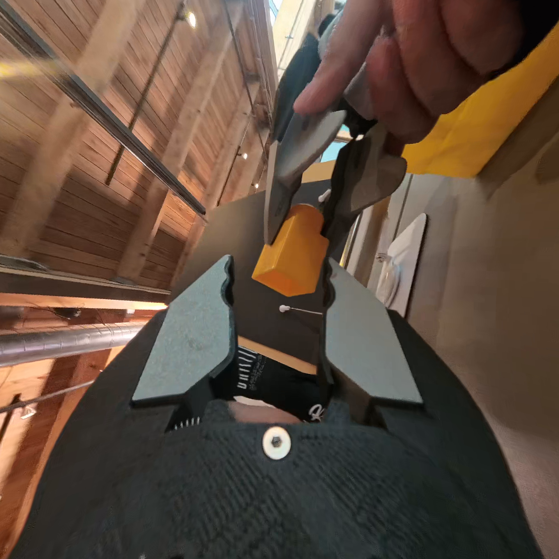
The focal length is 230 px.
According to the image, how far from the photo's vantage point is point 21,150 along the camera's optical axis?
189.5 centimetres

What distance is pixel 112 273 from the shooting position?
3.08 meters

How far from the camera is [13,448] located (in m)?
2.52

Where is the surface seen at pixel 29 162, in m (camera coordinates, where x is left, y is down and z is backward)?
(2.092, -0.983, -1.963)

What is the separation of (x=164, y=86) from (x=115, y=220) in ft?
6.03

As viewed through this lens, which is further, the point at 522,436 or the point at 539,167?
the point at 539,167

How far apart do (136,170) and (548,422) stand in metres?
3.76

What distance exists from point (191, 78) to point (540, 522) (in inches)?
183.83

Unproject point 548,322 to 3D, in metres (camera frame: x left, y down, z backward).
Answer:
(-0.147, 0.023, -0.128)

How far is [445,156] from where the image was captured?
0.772 ft

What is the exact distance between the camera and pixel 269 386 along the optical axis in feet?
4.70

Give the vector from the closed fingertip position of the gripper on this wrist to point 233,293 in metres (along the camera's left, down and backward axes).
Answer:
(0.079, 0.040, -0.257)

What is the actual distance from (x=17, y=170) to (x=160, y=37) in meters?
2.25

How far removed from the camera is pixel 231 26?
3.21 m

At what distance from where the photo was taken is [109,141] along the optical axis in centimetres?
256.5

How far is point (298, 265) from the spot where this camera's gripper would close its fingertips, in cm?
1.7

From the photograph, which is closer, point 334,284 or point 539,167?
point 334,284

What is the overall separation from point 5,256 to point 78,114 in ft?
4.27

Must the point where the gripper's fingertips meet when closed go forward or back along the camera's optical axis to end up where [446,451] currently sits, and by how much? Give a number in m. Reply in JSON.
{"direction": "back", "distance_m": 0.100}

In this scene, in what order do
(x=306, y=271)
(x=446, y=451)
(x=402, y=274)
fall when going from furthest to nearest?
(x=402, y=274) > (x=306, y=271) > (x=446, y=451)

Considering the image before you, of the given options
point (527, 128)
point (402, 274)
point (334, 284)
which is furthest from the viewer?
point (402, 274)

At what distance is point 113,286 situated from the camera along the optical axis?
8.311 ft

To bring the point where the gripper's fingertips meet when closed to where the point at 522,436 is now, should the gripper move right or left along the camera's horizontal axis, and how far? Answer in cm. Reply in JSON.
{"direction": "right", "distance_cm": 12.8}

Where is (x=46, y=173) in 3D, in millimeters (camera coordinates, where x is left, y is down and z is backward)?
(1919, -872, -1931)

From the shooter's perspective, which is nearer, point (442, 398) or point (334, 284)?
point (442, 398)

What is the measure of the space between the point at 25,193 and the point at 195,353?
9.348ft

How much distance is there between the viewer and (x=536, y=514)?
0.11 m
